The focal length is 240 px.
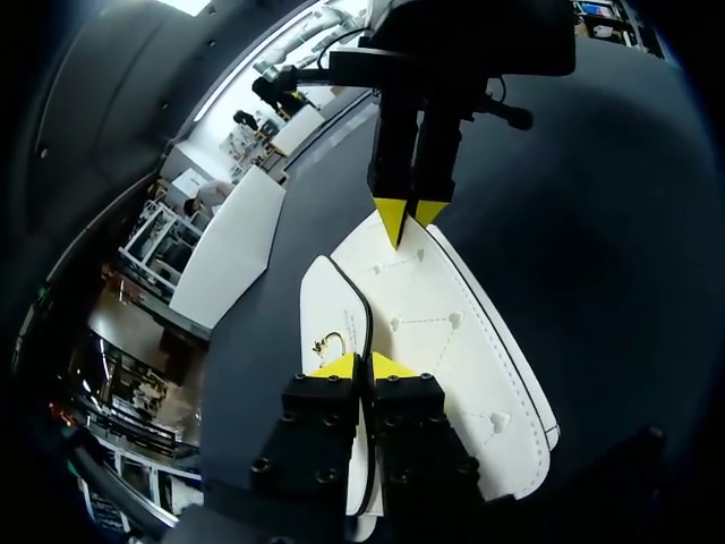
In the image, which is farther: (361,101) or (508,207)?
(361,101)

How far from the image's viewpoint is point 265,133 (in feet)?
13.045

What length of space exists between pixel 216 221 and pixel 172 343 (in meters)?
3.754

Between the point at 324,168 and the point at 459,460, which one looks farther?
the point at 324,168

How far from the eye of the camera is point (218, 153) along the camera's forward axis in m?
3.951

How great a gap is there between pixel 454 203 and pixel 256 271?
405mm

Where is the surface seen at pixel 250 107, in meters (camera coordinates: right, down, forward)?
(-2.160, -3.167, 3.494)

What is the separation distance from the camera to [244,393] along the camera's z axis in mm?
300

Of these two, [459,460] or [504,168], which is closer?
[459,460]

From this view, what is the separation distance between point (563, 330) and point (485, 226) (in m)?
0.112

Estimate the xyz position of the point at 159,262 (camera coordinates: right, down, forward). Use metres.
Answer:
(-2.949, -0.114, 2.558)

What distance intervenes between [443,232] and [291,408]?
19.4 cm

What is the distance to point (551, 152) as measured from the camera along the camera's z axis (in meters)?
0.164

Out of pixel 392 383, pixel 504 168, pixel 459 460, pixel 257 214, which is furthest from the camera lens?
pixel 257 214

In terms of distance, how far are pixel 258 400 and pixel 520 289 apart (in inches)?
12.77

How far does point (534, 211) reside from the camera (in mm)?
157

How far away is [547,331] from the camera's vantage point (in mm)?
113

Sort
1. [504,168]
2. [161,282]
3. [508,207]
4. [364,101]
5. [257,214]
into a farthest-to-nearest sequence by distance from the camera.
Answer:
[161,282]
[364,101]
[257,214]
[504,168]
[508,207]

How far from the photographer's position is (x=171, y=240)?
2.905 meters

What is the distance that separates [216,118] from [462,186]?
17.318ft

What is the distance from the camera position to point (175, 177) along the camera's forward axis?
344.3 centimetres

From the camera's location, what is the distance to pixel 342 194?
0.414 meters

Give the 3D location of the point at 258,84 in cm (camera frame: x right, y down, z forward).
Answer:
(-165.5, -297.4, 271.3)
